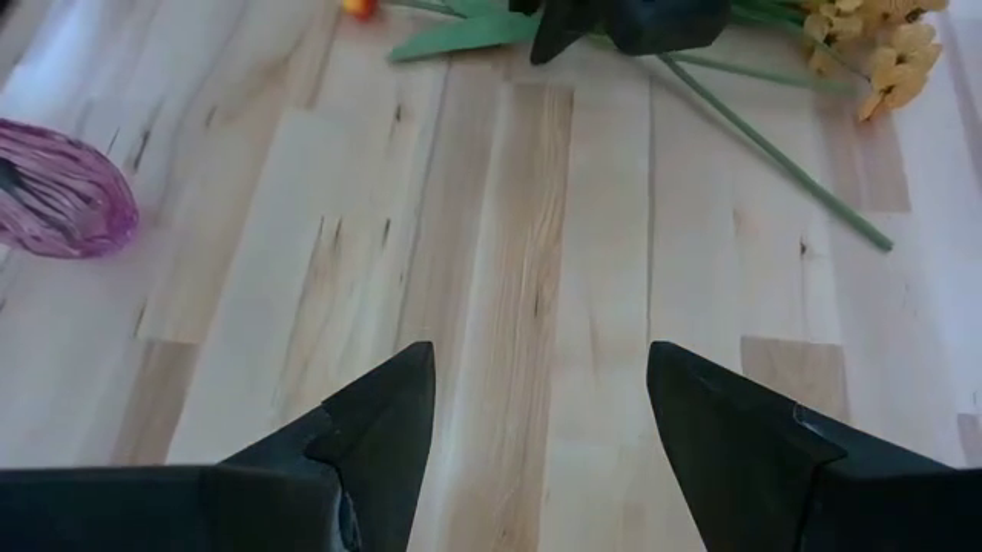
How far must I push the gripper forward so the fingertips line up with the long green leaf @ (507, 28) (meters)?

0.244 meters

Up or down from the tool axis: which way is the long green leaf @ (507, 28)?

up

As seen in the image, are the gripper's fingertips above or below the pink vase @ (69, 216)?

below

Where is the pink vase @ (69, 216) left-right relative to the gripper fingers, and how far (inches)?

left: 8.4 inches

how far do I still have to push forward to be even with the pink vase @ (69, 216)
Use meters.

0.132 meters

